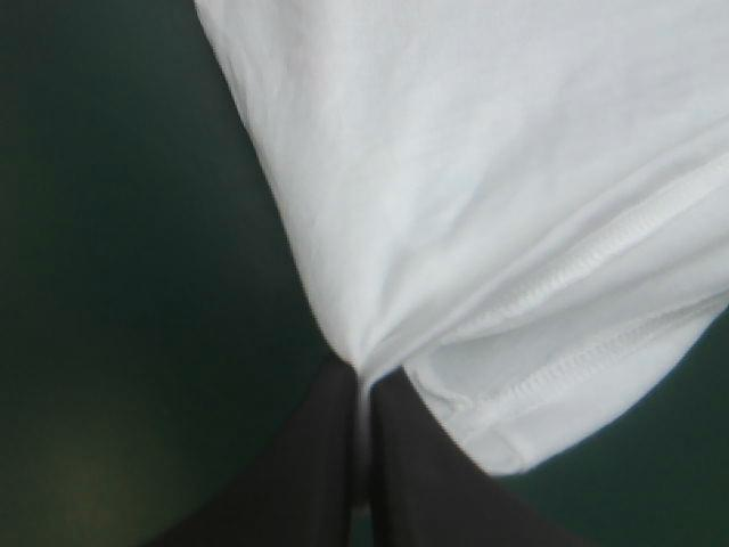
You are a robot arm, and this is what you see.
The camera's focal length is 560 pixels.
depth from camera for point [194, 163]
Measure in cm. 32.6 centimeters
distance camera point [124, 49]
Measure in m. 0.333 meters
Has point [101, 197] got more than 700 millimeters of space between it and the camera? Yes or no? no
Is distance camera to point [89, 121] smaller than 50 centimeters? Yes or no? yes
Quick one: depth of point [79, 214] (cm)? 31.7 centimeters
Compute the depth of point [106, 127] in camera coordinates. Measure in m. 0.328 meters
